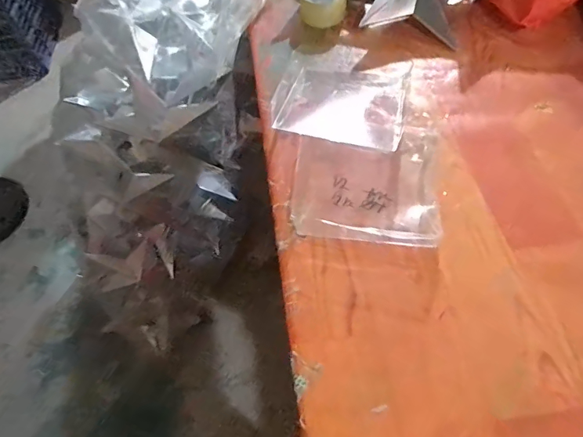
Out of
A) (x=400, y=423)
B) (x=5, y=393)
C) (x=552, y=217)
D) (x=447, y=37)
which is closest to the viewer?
(x=400, y=423)

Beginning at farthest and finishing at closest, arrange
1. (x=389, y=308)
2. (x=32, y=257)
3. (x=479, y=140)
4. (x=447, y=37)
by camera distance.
1. (x=32, y=257)
2. (x=447, y=37)
3. (x=479, y=140)
4. (x=389, y=308)

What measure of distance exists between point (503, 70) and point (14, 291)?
1.53 meters

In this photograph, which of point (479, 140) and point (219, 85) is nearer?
point (479, 140)

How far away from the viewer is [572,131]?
59.3 centimetres

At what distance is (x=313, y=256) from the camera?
520mm

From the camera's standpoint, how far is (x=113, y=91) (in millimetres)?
828

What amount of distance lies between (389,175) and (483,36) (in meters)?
0.34

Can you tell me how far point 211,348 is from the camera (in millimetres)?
1223

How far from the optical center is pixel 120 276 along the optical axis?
3.520 ft

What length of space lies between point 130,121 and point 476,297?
2.305 feet

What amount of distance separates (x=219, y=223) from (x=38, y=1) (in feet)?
5.36

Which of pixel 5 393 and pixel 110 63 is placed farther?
pixel 5 393

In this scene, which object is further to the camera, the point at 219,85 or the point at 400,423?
the point at 219,85

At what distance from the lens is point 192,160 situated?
902 millimetres

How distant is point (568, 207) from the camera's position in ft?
1.76

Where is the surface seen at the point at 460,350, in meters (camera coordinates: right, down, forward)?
(0.172, 0.134, 0.447)

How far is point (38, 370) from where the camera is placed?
1.29 metres

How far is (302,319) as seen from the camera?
47.6 centimetres

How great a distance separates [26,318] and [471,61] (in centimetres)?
142.9

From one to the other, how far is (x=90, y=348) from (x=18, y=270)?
47.1 cm

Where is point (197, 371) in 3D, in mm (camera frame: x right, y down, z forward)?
(-262, 424, 1218)

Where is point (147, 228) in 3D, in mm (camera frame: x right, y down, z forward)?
(-335, 23, 1023)
